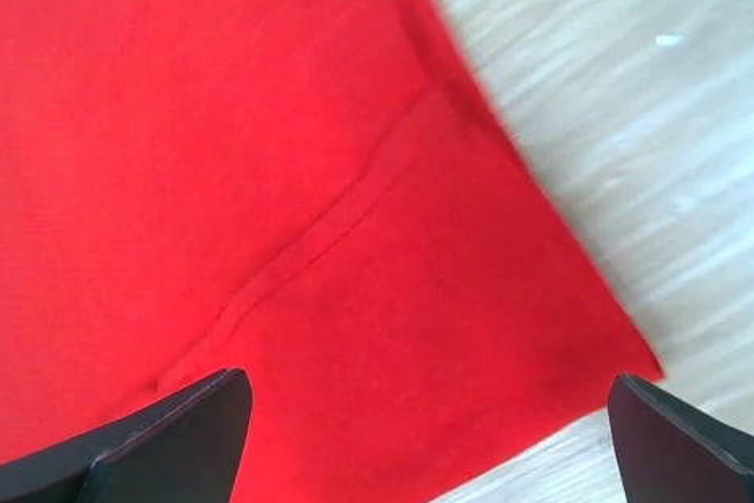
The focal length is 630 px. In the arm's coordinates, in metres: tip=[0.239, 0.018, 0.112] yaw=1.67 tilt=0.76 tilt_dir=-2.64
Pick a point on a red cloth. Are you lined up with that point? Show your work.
Red cloth: pixel (214, 148)
Going straight down, the gripper lands at: (521, 313)
Gap right in the picture ~ -0.138 m
Gap up in the picture ~ 0.065 m
Picture right, in the arm's axes = (cos(yaw), sin(yaw)) = (cos(1.67), sin(1.67)) = (-0.099, 0.995)
Picture up, in the arm's axes = (-sin(yaw), cos(yaw)) = (-0.995, -0.099)
Move = gap right * picture right + gap up * picture up = -0.138 * (-0.099, 0.995) + 0.065 * (-0.995, -0.099) = (-0.051, -0.144) m
New position = tip + move = (0.239, 0.018) + (-0.051, -0.144) = (0.188, -0.126) m
Distance to move = sqrt((-0.051)**2 + (-0.144)**2) = 0.153 m
Lined up (within 0.02 m)? 0.153 >= 0.02, so no
